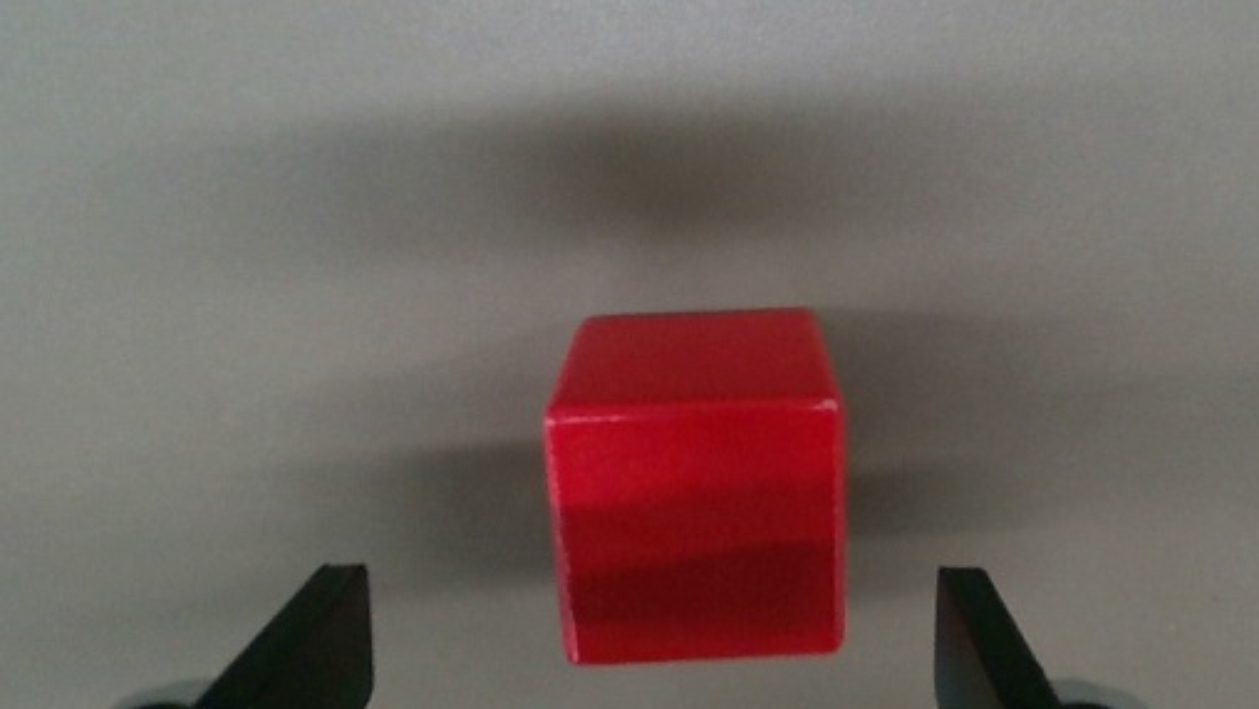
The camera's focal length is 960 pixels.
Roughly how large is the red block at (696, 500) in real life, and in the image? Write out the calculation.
Actual size: about 6.3 cm
Edges: (689, 315), (702, 657)
Apparent size = sqrt((702 - 689)^2 + (657 - 315)^2) = 342 px
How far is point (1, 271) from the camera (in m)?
0.20
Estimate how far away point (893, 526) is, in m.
0.21
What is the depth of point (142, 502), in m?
0.21
